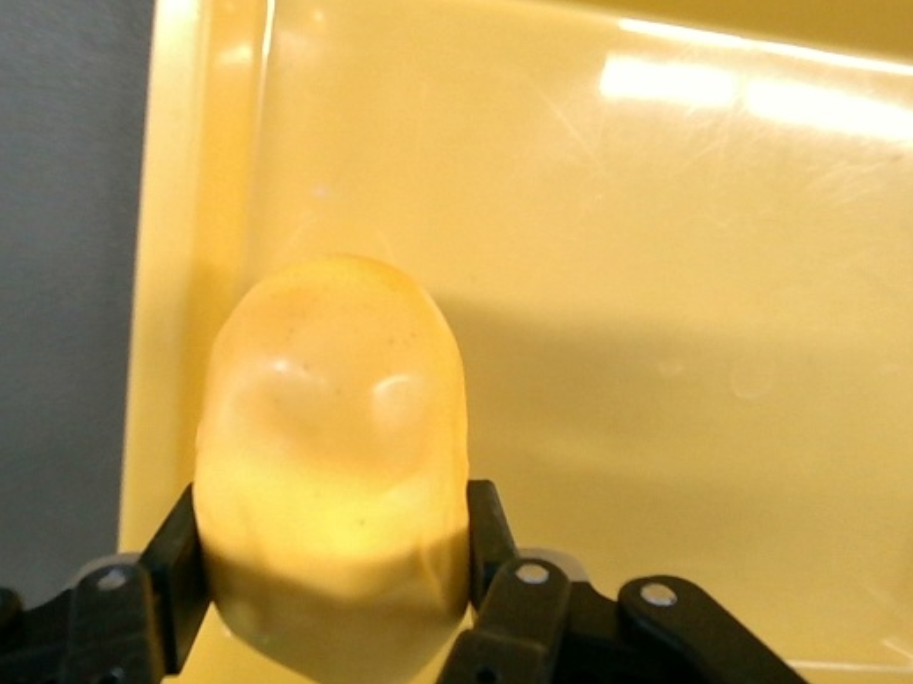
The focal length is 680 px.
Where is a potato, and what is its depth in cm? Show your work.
Position in the image: (331, 436)
Opposite edges: (196, 475), (467, 475)
Span in pixels = 467 - 196 = 271 px
Real span: about 5.6 cm
Depth = focal length * real span / span in pixels = 680 * 5.6 / 271 = 14.1 cm
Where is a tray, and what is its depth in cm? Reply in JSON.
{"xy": [632, 113], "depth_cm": 21.3}
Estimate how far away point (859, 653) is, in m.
0.254
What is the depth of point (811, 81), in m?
0.217
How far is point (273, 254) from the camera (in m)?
0.209
